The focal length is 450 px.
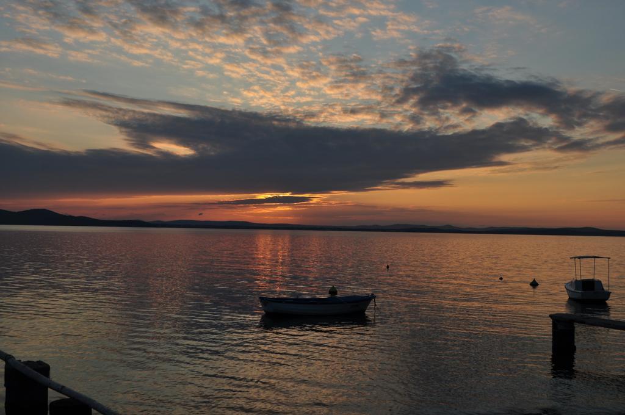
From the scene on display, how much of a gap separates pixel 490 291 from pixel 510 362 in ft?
112

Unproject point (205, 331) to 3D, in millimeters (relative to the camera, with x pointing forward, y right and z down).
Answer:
(33125, -7858, 9112)

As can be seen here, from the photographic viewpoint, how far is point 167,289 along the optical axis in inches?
2137

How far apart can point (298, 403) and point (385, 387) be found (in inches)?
191

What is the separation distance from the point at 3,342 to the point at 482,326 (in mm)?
34370

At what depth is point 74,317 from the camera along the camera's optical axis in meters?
36.5

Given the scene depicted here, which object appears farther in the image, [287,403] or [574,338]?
[574,338]

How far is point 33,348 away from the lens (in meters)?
27.2

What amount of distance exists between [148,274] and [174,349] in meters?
44.8

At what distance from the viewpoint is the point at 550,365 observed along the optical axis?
87.0 ft

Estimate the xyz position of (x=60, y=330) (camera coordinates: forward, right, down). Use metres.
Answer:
(32.03, -17.90, 8.72)

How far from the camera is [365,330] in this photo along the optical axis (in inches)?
1426

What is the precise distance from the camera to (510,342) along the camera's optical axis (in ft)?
104

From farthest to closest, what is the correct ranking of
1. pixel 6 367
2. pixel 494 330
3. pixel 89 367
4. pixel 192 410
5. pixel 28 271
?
pixel 28 271, pixel 494 330, pixel 89 367, pixel 192 410, pixel 6 367

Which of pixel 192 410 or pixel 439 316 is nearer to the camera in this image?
pixel 192 410

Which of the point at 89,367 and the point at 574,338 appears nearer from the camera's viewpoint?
the point at 89,367

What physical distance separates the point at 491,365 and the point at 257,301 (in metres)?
27.2

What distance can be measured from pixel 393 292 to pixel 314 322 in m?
20.8

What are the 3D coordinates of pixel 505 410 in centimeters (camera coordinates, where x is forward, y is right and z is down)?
(1986, 847, 893)

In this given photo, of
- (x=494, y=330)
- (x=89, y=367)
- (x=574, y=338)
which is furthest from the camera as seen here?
(x=494, y=330)

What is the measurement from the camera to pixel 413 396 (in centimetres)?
2134

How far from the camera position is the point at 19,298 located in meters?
44.2

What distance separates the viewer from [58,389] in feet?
42.2
